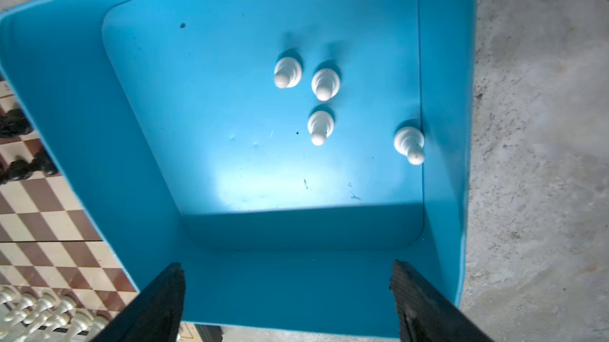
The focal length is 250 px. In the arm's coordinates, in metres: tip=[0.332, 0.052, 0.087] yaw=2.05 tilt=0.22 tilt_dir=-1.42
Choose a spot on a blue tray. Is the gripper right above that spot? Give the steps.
Blue tray: pixel (137, 60)
Going straight down, the gripper lands at: (307, 169)
Gap right in the picture ~ -0.110 m
Gap up in the picture ~ 0.064 m
Picture right, in the arm's axes = (cos(yaw), sin(yaw)) = (cos(2.05), sin(2.05)) = (-0.461, 0.887)
Picture up, in the arm's axes = (-sin(yaw), cos(yaw)) = (-0.887, -0.461)
Move = gap right * picture right + gap up * picture up = -0.110 * (-0.461, 0.887) + 0.064 * (-0.887, -0.461) = (-0.006, -0.127) m
Target = tip + move = (0.332, 0.052) + (-0.006, -0.127) = (0.326, -0.075) m
Length of the move = sqrt((-0.006)**2 + (-0.127)**2) = 0.127 m
Lined up (within 0.02 m)? 0.127 >= 0.02, so no
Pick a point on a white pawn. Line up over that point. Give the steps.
White pawn: pixel (8, 294)
Going straight down, the gripper lands at: (307, 169)
Gap right in the picture ~ -0.342 m
Gap up in the picture ~ -0.187 m
Picture right, in the arm's axes = (cos(yaw), sin(yaw)) = (cos(2.05), sin(2.05)) = (-0.461, 0.887)
Picture up, in the arm's axes = (-sin(yaw), cos(yaw)) = (-0.887, -0.461)
Move = gap right * picture right + gap up * picture up = -0.342 * (-0.461, 0.887) + (-0.187) * (-0.887, -0.461) = (0.324, -0.217) m
Target = tip + move = (0.332, 0.052) + (0.324, -0.217) = (0.656, -0.165) m
Length of the move = sqrt(0.324**2 + (-0.217)**2) = 0.390 m
Lined up already (within 0.02 m)? 0.390 >= 0.02, so no
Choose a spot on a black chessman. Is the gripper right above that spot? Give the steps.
Black chessman: pixel (20, 169)
Going straight down, the gripper lands at: (307, 169)
Gap right in the picture ~ -0.219 m
Gap up in the picture ~ -0.014 m
Picture right, in the arm's axes = (cos(yaw), sin(yaw)) = (cos(2.05), sin(2.05)) = (-0.461, 0.887)
Picture up, in the arm's axes = (-sin(yaw), cos(yaw)) = (-0.887, -0.461)
Move = gap right * picture right + gap up * picture up = -0.219 * (-0.461, 0.887) + (-0.014) * (-0.887, -0.461) = (0.113, -0.188) m
Target = tip + move = (0.332, 0.052) + (0.113, -0.188) = (0.445, -0.136) m
Length of the move = sqrt(0.113**2 + (-0.188)**2) = 0.219 m
Lined up (within 0.02 m)? 0.219 >= 0.02, so no
